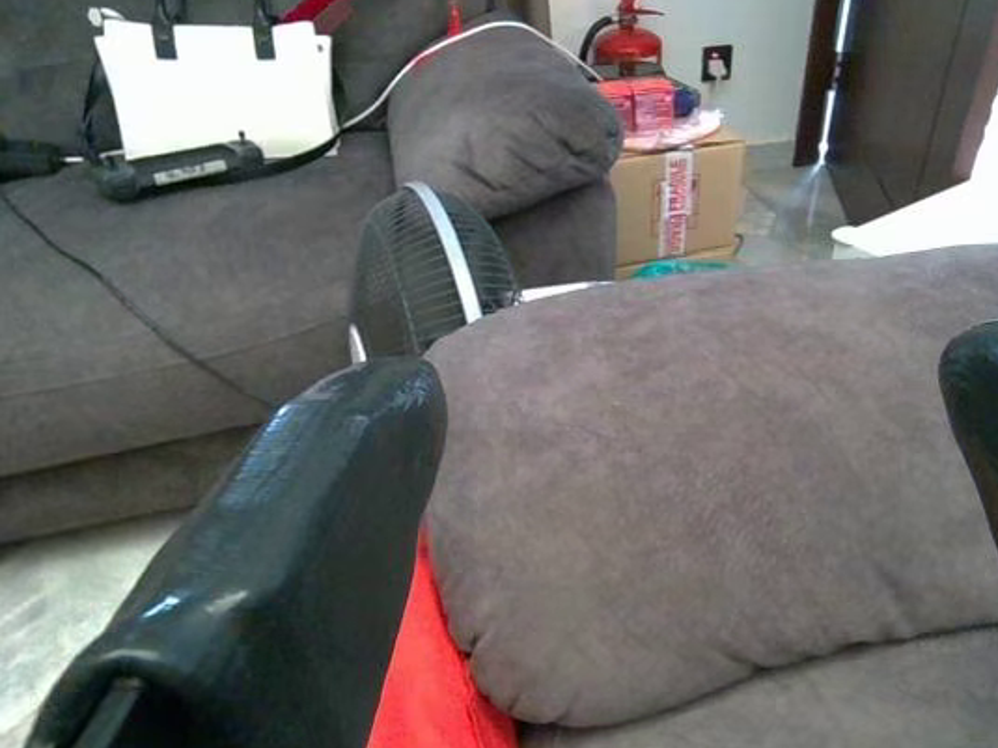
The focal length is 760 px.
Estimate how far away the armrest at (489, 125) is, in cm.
94.6
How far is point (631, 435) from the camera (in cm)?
43.3
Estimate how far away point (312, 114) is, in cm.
110.8
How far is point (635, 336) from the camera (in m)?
0.478
